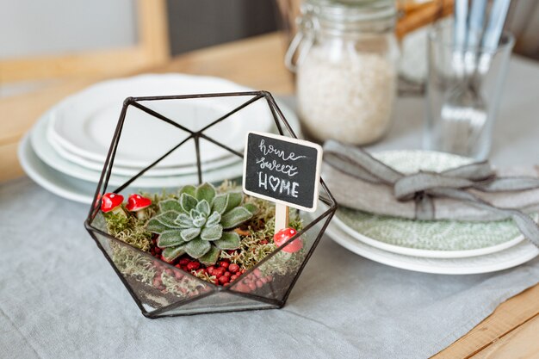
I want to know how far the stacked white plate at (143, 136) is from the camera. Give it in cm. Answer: Approximately 81.7cm.
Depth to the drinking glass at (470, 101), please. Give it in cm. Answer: Approximately 88.9cm.
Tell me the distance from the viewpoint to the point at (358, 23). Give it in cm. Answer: I'd say 84.5cm.
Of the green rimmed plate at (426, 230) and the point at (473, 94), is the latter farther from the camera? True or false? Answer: true
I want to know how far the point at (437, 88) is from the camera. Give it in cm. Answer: The camera is 88.6cm from the point at (437, 88).
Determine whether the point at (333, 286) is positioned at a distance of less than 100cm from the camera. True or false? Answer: true
